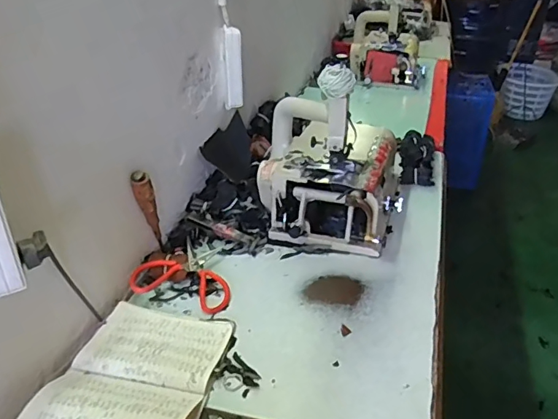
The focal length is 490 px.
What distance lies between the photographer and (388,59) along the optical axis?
181.7 centimetres

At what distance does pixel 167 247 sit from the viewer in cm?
99.3

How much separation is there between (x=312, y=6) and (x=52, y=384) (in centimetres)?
157.6

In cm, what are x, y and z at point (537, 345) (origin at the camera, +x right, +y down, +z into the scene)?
(91.5, 48.2, 167.6)

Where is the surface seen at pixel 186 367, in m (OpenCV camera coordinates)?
(-0.133, 0.230, 0.727)

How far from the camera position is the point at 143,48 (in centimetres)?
85.4

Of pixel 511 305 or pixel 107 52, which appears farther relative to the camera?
pixel 511 305

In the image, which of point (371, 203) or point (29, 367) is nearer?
point (29, 367)

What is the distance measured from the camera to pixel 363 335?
0.799 meters

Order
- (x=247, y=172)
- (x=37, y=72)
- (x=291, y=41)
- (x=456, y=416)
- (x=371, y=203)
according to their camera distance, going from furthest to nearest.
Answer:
(x=291, y=41) > (x=456, y=416) > (x=247, y=172) > (x=371, y=203) > (x=37, y=72)

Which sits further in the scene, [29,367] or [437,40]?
[437,40]

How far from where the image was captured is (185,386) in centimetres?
69.9

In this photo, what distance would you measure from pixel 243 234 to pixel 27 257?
1.598 feet

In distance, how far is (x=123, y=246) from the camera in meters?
0.874

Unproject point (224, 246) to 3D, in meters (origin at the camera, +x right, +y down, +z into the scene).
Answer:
(-0.110, 0.074, 1.007)

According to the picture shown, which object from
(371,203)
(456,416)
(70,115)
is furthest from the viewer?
(456,416)

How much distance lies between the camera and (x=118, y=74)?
79.8cm

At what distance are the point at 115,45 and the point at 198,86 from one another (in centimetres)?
26.9

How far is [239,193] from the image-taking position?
1.088m

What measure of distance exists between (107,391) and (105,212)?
10.94 inches

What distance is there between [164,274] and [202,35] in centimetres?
49.1

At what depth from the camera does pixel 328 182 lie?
98.5cm

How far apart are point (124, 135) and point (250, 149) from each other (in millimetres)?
431
